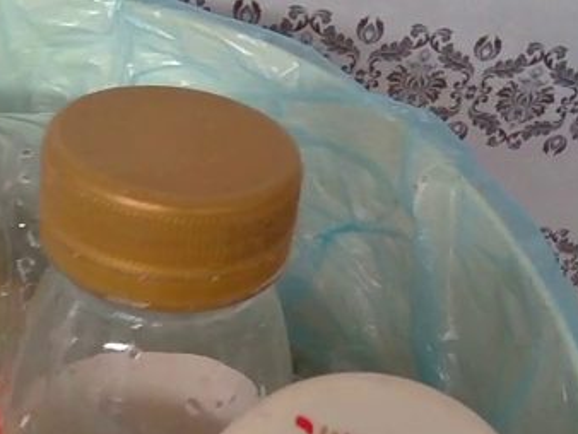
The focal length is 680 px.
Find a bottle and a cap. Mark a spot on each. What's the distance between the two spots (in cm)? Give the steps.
Bottle: pixel (156, 330), depth: about 10.2 cm
Cap: pixel (171, 185), depth: about 9.3 cm
Offset in the image plane: about 2.2 cm
Depth offset = 10.2 - 9.3 = 0.9 cm
Total distance = sqrt(offset in the image plane^2 + depth offset^2) = sqrt(2.2^2 + 0.9^2) = 2.4 cm
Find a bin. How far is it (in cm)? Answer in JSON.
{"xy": [421, 277], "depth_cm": 18.8}
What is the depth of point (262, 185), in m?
0.10
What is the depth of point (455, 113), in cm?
36.8
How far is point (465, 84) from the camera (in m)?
0.35
